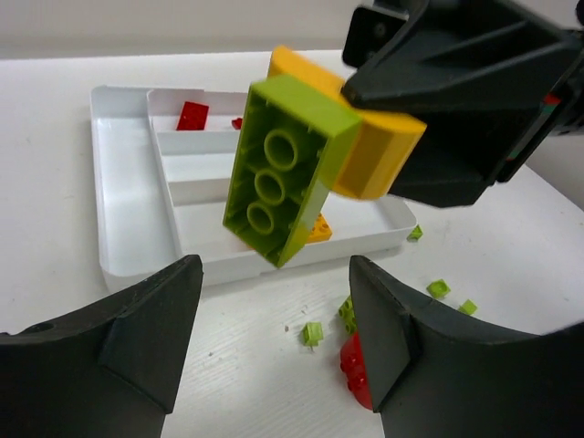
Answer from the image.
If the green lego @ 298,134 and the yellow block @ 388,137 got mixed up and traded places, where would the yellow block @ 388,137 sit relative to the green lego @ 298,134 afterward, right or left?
Left
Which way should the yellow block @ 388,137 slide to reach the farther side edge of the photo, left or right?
Left
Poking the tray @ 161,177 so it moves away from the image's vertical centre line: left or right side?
Right
